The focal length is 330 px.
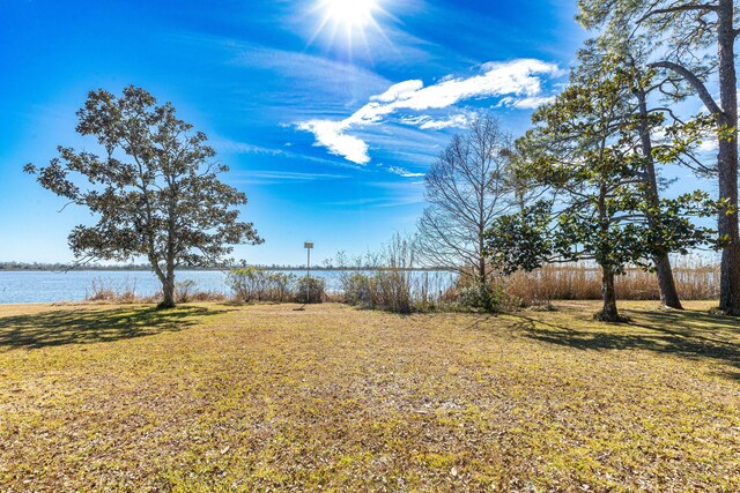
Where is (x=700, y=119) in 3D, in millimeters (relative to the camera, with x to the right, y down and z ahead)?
(4184, -1612, 4168)

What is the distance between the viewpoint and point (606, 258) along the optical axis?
13.0 ft

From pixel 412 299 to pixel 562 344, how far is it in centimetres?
331

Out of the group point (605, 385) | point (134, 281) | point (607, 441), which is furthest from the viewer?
point (134, 281)

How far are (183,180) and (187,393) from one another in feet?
22.3

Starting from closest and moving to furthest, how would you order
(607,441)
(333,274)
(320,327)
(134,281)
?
(607,441) < (320,327) < (333,274) < (134,281)

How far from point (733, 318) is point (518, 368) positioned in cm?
504

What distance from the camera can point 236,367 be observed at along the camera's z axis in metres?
2.49

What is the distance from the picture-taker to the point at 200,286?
1080 centimetres

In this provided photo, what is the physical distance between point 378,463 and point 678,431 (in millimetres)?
1392

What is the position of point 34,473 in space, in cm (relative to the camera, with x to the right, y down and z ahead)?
(-127, 86, 124)

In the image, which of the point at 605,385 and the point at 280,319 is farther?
the point at 280,319

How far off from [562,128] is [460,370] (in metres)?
4.15

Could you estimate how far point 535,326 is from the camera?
4.45 meters

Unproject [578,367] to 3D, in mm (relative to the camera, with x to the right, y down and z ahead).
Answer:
(1572, 914, 2477)

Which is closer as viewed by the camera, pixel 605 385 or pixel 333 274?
pixel 605 385

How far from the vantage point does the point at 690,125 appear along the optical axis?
4211 mm

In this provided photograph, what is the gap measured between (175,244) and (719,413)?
8.42 m

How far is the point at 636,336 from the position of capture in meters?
3.64

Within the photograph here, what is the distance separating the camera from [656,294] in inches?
331

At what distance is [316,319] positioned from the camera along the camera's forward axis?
5086 mm

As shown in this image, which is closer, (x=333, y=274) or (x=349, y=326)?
(x=349, y=326)

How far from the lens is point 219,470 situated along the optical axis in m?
1.26
